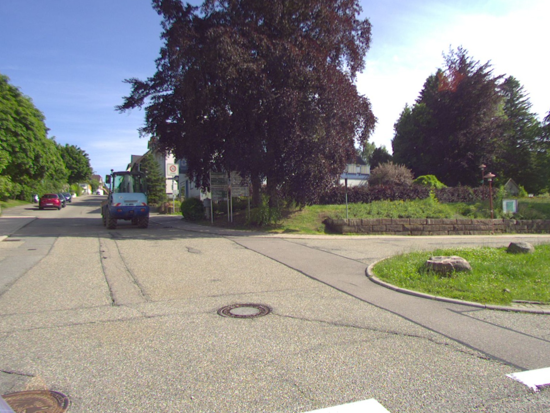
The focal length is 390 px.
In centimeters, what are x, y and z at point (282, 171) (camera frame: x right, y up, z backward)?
(39, 162, -1840)

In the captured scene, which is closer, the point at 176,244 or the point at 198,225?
the point at 176,244

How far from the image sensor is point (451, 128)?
5928 cm

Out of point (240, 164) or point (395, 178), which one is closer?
point (240, 164)

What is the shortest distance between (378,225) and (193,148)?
9.79 meters

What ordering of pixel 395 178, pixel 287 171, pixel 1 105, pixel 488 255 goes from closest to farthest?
pixel 488 255
pixel 287 171
pixel 1 105
pixel 395 178

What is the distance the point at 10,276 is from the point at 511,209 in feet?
86.4

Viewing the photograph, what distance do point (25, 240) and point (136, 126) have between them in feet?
36.2

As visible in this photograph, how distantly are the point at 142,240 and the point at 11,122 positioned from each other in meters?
25.4

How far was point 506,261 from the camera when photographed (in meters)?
7.91

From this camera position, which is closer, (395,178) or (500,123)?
(395,178)

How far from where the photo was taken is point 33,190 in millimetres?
56929

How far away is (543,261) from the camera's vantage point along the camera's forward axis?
27.8 feet

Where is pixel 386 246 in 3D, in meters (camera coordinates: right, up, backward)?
(3.49, -1.22, -11.87)

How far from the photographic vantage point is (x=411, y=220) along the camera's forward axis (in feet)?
64.8

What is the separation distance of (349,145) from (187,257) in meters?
14.2

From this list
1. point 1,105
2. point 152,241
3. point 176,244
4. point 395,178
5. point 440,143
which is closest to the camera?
point 176,244

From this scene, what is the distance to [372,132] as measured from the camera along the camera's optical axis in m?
20.9

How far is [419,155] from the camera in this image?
65.0 meters

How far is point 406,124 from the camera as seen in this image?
65326 millimetres

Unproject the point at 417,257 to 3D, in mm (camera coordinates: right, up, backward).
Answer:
(3324, -1160, -8840)

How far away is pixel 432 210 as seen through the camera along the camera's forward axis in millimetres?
21922

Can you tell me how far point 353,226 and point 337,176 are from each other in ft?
8.46
